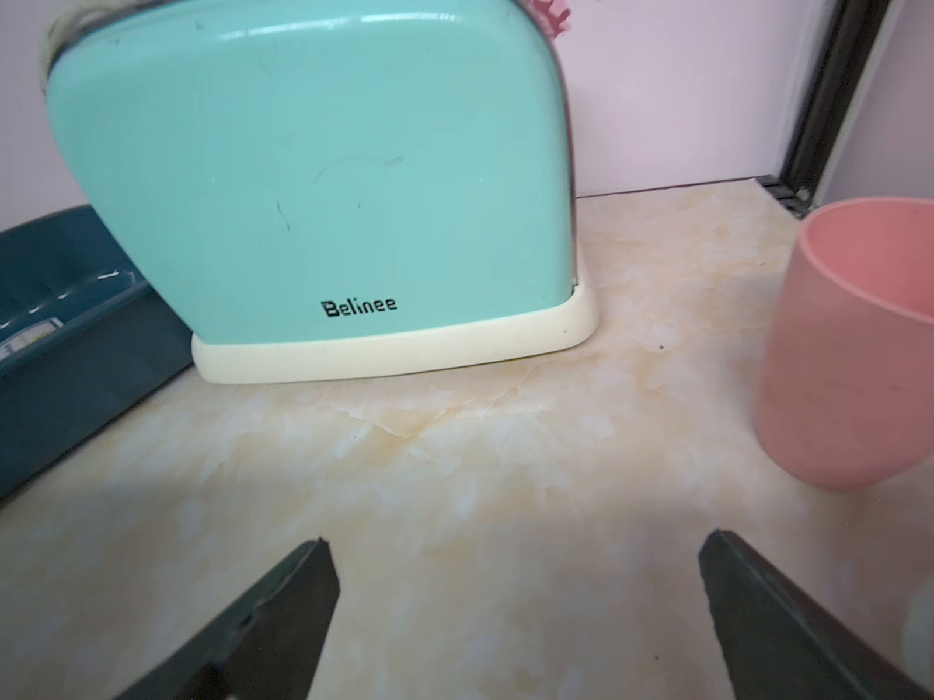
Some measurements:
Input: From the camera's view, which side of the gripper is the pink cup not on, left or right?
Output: left
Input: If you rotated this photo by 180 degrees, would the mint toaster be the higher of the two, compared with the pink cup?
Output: no
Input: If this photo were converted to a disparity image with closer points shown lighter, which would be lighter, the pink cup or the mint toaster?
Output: the pink cup
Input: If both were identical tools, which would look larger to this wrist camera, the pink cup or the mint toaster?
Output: the pink cup
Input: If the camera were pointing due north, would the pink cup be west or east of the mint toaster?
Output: east
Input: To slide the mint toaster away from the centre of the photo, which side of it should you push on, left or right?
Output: right
